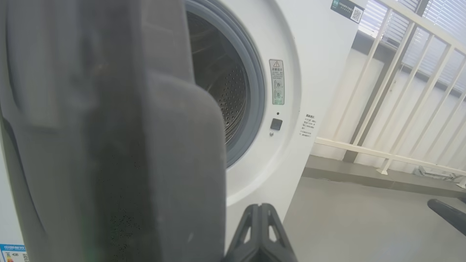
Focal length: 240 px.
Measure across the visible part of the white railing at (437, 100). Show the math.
Actual size: about 76.3 cm
Edge pixels: (409, 163), (463, 45)
Apparent size = sqrt((463 - 409)^2 + (163 - 45)^2) = 130 px
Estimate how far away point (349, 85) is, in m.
1.39
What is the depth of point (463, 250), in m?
1.16
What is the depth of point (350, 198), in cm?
135.9
